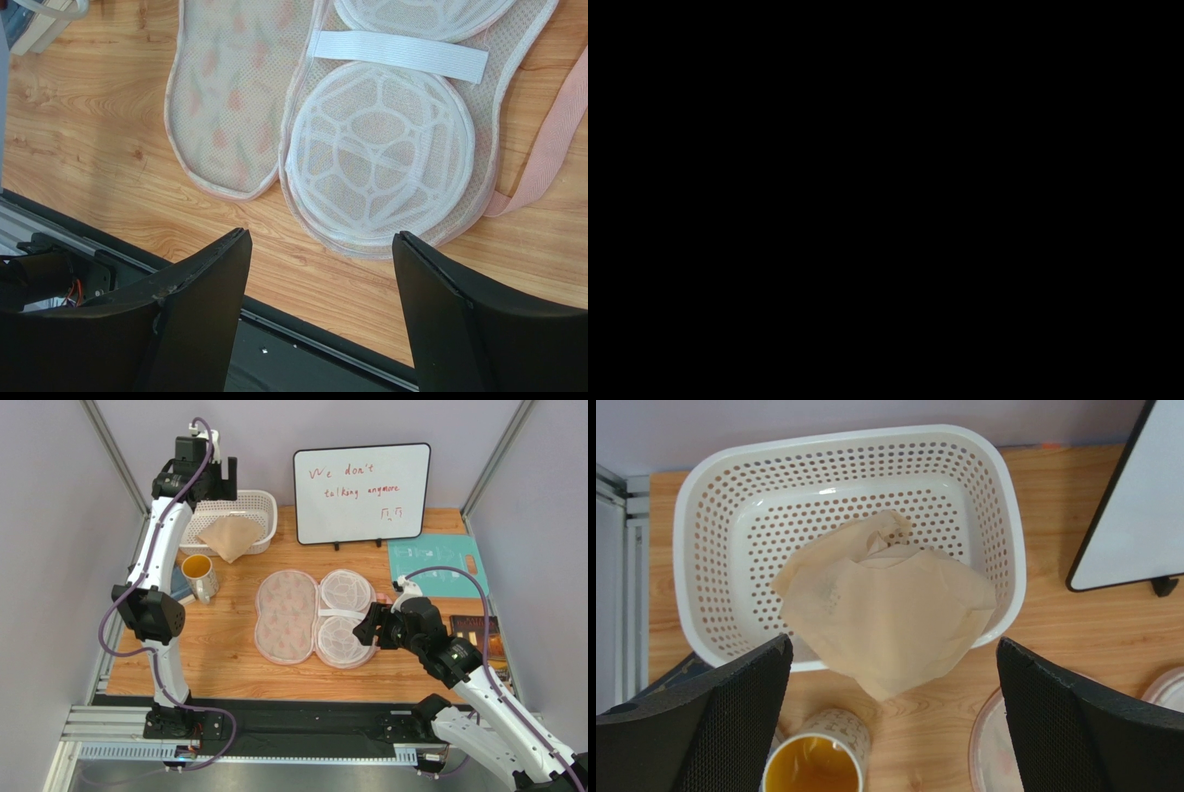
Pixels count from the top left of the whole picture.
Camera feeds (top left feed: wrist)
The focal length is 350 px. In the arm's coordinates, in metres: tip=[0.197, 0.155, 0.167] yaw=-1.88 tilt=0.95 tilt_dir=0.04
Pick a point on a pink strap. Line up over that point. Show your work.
Pink strap: pixel (566, 105)
Where the gripper would land: (401, 214)
Offset right in the image ≈ 0.112 m
Offset up in the image ≈ 0.075 m
Image right, in the arm's axes = (cos(yaw), sin(yaw)) = (cos(-1.88), sin(-1.88)) = (-0.304, -0.953)
Image up, in the arm's axes = (-sin(yaw), cos(yaw)) = (0.953, -0.304)
Move = offset right * image right + offset up * image up = 0.112 * (-0.304, -0.953) + 0.075 * (0.953, -0.304) = (0.037, -0.130) m
Goal = tip + move = (0.197, 0.155) + (0.037, -0.130) = (0.234, 0.025) m
Length of the move = sqrt(0.037^2 + (-0.130)^2) = 0.135 m
Lined up already (within 0.02 m)? 0.135 >= 0.02, so no
